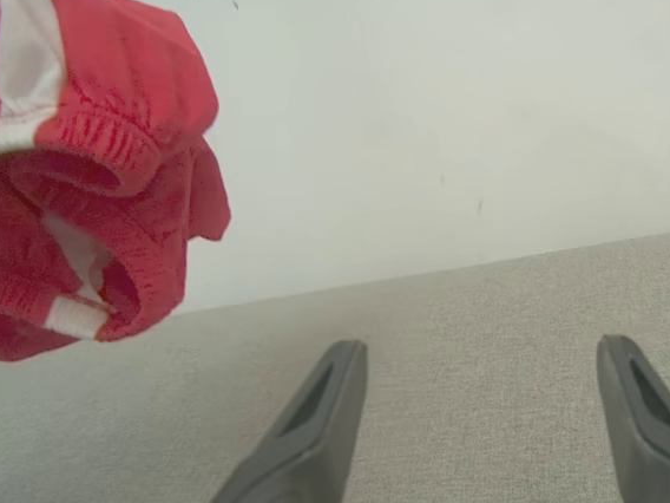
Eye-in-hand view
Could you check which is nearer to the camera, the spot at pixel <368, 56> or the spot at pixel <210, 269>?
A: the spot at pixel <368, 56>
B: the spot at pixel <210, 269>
A
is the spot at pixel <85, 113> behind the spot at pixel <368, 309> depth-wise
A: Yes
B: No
B
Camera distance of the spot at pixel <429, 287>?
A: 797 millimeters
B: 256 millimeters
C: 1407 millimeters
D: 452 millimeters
D
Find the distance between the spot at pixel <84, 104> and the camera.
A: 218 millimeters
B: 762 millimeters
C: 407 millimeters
A
